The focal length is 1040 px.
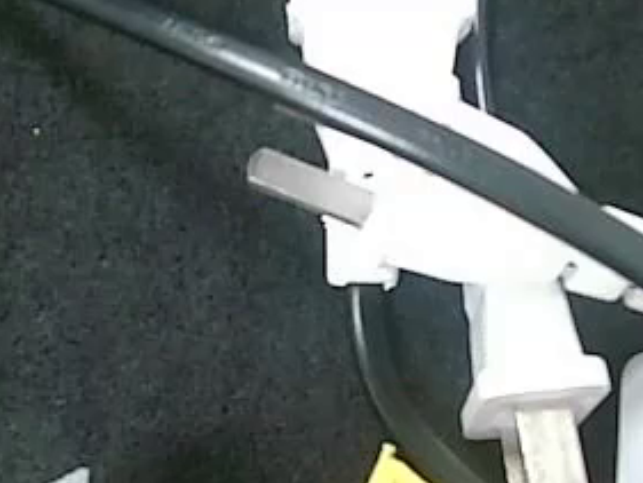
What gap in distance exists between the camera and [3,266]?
0.456 feet

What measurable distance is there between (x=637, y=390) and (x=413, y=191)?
39mm

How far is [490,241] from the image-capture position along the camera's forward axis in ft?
0.441

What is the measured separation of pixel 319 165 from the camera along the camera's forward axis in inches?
5.82

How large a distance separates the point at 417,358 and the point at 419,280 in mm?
11

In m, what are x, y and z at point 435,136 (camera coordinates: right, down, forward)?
(0.012, -0.011, 0.119)

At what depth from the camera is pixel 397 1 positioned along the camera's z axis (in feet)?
0.477

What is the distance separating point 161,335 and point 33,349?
0.058 ft

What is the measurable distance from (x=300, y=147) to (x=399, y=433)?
1.64 inches

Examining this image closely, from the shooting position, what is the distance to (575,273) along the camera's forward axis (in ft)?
0.441

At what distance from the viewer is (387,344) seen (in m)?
0.145

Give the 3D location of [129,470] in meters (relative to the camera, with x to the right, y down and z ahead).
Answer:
(-0.025, 0.031, 0.136)

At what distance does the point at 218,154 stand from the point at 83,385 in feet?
0.122

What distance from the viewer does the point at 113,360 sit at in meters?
0.139

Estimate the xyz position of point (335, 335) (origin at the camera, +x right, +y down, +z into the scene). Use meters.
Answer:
(0.002, 0.013, 0.144)

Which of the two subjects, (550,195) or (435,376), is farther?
(435,376)

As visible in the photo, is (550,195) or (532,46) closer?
(550,195)

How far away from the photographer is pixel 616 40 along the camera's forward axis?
15.8 centimetres

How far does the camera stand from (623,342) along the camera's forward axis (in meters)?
0.150

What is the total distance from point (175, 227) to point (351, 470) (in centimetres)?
4.1

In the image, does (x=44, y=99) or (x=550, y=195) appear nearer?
(x=550, y=195)
